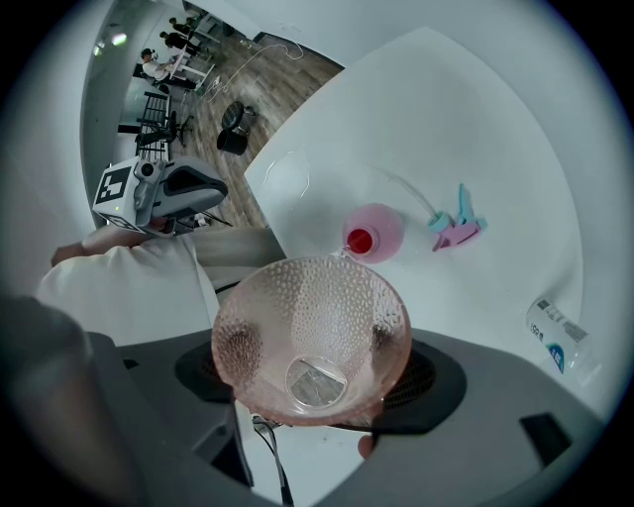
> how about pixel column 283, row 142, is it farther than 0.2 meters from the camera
Yes
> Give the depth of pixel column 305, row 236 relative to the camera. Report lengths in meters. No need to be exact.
About 0.31 meters
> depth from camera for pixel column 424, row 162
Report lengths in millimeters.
About 179 millimeters
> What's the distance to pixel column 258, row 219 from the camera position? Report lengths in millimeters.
About 1480 millimeters
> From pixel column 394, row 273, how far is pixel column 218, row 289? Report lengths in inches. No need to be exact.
About 12 inches
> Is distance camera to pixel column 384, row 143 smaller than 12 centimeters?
No
